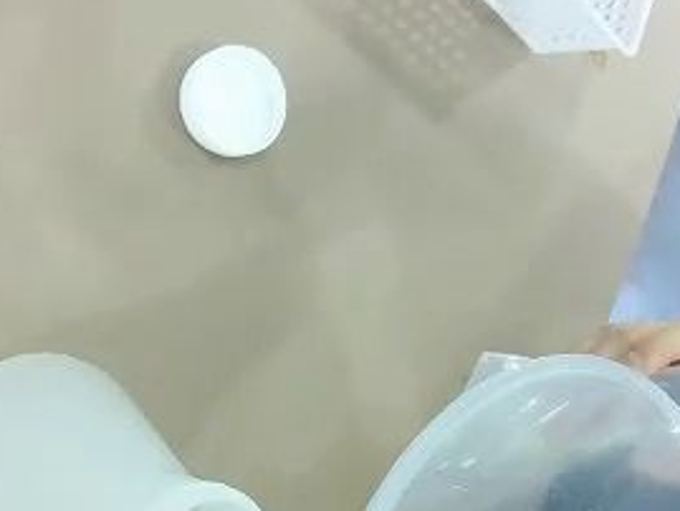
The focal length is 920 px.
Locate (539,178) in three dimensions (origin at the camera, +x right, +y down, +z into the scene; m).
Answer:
(0.128, -0.051, 0.585)

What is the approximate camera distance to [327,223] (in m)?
0.483

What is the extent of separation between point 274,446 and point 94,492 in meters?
0.191

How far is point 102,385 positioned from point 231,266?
94mm

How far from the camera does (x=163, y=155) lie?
428 millimetres

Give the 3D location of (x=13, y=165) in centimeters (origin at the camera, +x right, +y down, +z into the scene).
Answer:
(-14.0, -4.2, 38.5)

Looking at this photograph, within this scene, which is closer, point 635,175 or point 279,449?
point 279,449

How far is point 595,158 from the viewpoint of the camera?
24.44 inches

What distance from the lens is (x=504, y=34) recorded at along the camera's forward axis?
56.9 cm

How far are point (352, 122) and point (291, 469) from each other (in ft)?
0.610

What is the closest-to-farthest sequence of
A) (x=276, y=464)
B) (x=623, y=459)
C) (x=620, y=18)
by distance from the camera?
(x=623, y=459) → (x=276, y=464) → (x=620, y=18)

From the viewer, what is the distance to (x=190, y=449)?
1.412 feet

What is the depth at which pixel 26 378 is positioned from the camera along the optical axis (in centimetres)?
37.7

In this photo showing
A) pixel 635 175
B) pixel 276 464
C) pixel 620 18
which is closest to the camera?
pixel 276 464

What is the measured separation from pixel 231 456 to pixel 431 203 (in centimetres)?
18.6

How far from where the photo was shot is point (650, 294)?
7.054ft

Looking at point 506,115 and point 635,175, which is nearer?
point 506,115

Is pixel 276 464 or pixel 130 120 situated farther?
pixel 276 464

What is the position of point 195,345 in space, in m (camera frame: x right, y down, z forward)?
(-0.068, 0.042, 0.434)

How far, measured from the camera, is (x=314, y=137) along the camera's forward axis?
18.86 inches

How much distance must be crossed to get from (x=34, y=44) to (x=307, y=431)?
23.5 cm

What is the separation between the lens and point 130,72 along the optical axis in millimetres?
419

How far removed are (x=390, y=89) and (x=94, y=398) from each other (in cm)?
24.7
